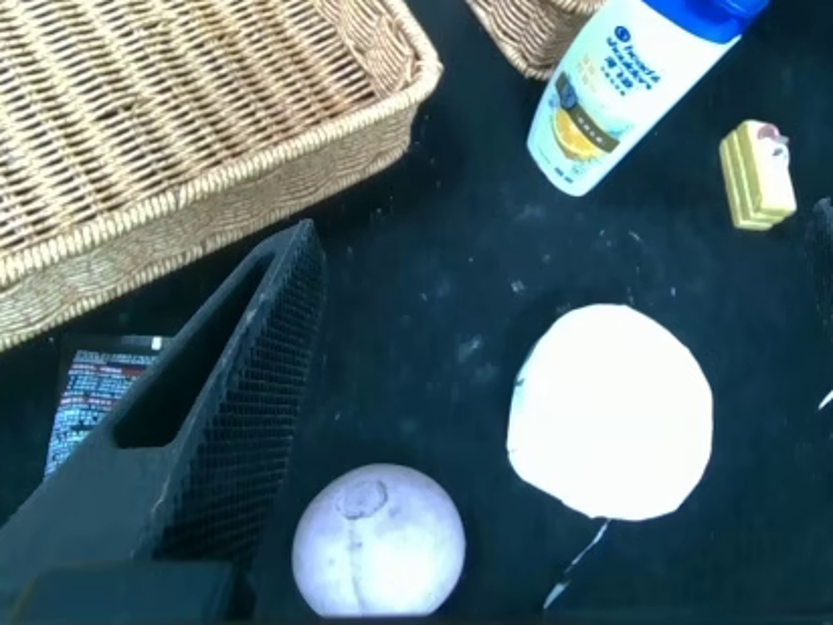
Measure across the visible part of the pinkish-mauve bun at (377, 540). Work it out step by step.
Real span ~ 6.7 cm
Opposite edges: (293, 542), (463, 538)
Apparent span = sqrt((463 - 293)**2 + (542 - 538)**2) = 170 px
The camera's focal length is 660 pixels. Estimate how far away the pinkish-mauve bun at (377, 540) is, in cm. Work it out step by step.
Depth = focal length * real span / apparent span = 660 * 6.7 / 170 = 26.0 cm
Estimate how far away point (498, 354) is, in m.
0.346
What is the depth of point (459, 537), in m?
0.266
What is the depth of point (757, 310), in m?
0.416
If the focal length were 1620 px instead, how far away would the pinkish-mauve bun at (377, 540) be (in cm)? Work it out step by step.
Depth = focal length * real span / apparent span = 1620 * 6.7 / 170 = 63.8 cm
